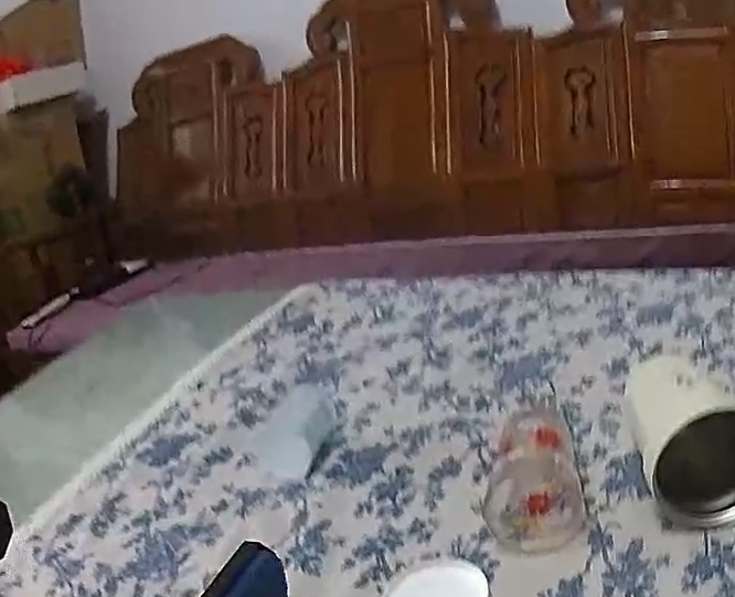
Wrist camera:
pixel <272, 518> vs pixel <666, 387> nearer ... pixel <666, 387>
closer to camera (pixel <99, 100> vs pixel <89, 397>) ... pixel <89, 397>
farther from camera (pixel <44, 27> vs pixel <123, 302>) ... pixel <44, 27>
3D distance between pixel <4, 593> and pixel <272, 518> ... 10.5 inches
depth at pixel <4, 593> ... 19.8 inches
dist pixel <99, 100> to pixel <89, 397> ... 68.0 inches
